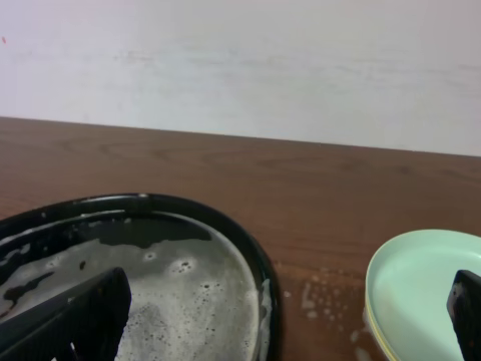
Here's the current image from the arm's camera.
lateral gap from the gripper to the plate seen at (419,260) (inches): right: 5.4
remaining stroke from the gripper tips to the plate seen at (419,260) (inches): 7.8
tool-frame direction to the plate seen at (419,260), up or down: down
